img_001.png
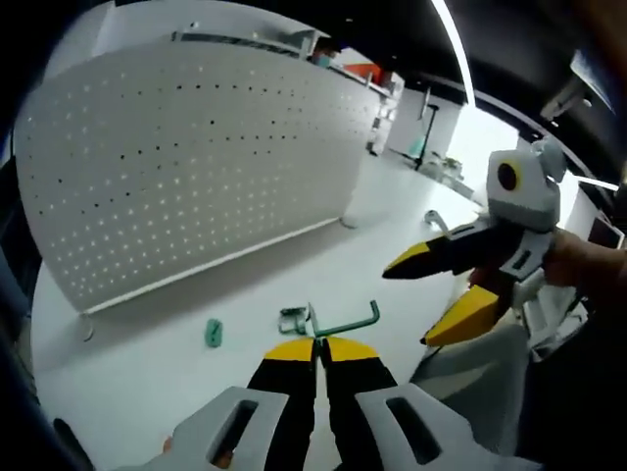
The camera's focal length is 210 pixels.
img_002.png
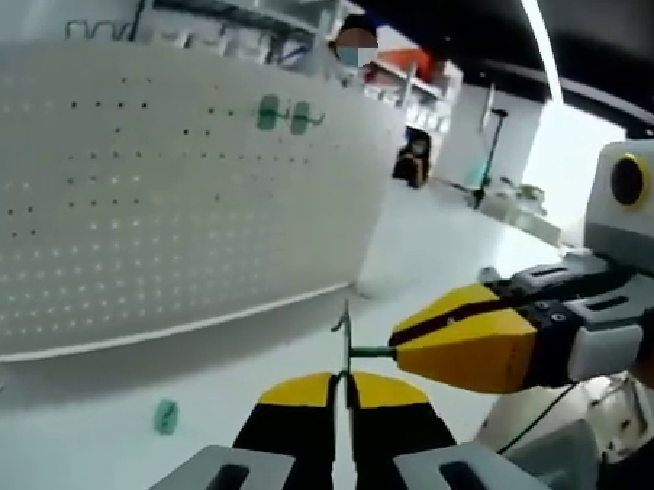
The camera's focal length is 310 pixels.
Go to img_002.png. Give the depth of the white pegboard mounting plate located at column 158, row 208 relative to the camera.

roughly 312mm

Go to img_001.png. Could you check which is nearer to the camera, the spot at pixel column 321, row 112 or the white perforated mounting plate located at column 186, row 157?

the white perforated mounting plate located at column 186, row 157

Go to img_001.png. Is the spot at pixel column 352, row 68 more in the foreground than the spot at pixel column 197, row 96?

no

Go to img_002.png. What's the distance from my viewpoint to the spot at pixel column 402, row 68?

roughly 3774mm

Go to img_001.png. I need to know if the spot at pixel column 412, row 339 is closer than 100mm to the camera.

no

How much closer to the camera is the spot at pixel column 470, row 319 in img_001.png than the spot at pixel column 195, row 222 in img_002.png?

270mm

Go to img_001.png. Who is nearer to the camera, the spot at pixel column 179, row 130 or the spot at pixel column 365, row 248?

the spot at pixel column 179, row 130

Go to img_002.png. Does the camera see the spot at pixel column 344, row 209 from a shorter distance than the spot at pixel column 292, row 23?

yes

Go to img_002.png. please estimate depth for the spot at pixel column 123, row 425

roughly 244mm

